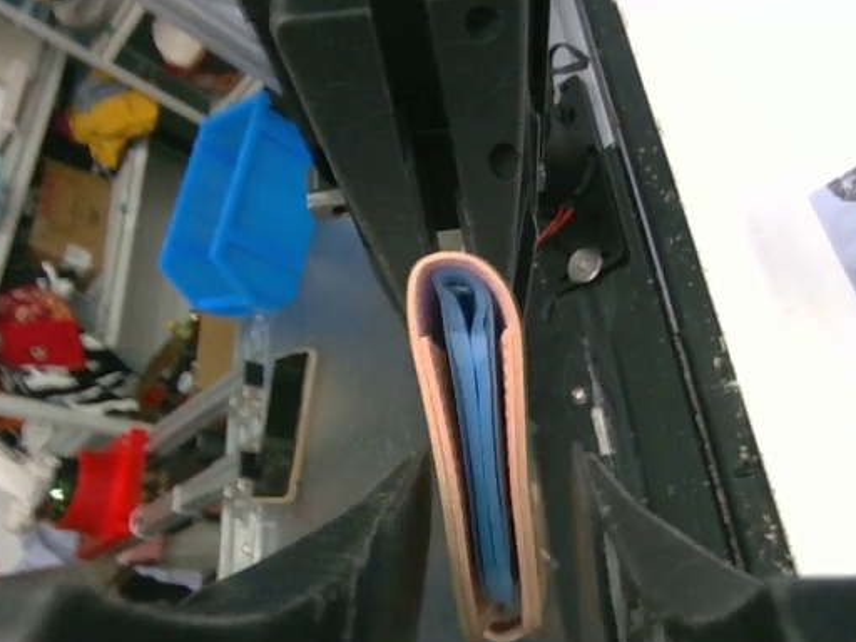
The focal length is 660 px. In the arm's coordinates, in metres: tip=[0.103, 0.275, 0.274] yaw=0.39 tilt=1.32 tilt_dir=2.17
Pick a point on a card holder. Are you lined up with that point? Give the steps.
Card holder: pixel (465, 330)
Spot straight below the gripper: (839, 554)
Error right in the image ~ 0.013 m (measured parallel to the ground, though from here the point appears left of the landing spot)
Error up in the image ~ 0.019 m
Image right, in the arm's axes = (cos(yaw), sin(yaw)) = (cos(0.39), sin(0.39)) = (0.925, 0.380)
Image up, in the arm's axes = (-sin(yaw), cos(yaw)) = (-0.380, 0.925)
Move = error right * image right + error up * image up = 0.013 * (0.925, 0.380) + 0.019 * (-0.380, 0.925) = (0.005, 0.023) m
New position = tip + move = (0.103, 0.275) + (0.005, 0.023) = (0.108, 0.298) m
Distance to move = sqrt(0.005**2 + 0.023**2) = 0.024 m
Lined up (within 0.02 m)? 0.024 >= 0.02, so no
